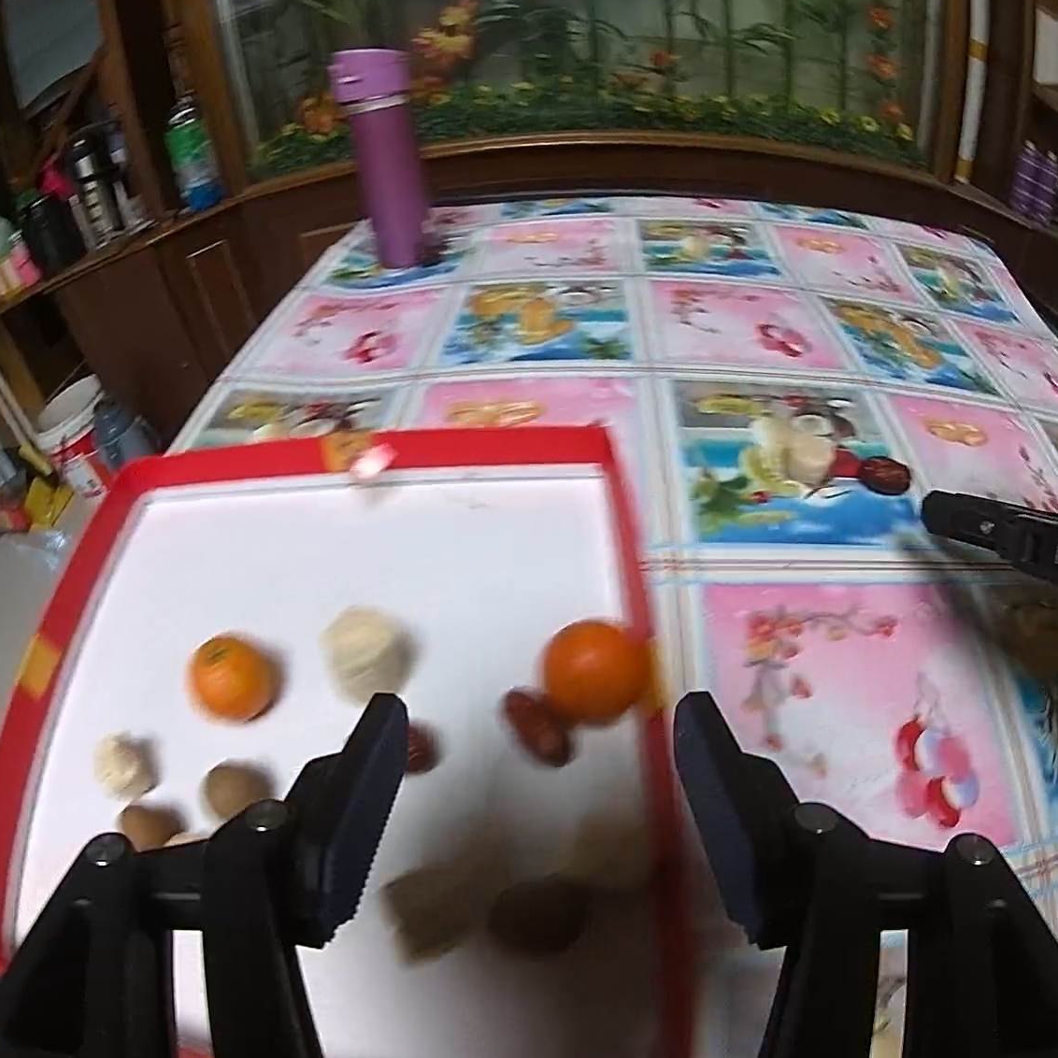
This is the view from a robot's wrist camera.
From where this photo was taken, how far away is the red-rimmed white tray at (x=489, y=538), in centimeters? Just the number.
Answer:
24.5
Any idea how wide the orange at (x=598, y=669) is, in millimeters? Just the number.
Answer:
34
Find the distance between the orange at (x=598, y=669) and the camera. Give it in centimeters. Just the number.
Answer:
17.2
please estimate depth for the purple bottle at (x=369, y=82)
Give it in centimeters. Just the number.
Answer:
33.4
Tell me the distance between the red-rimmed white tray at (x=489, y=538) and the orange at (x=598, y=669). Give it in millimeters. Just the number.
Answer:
93
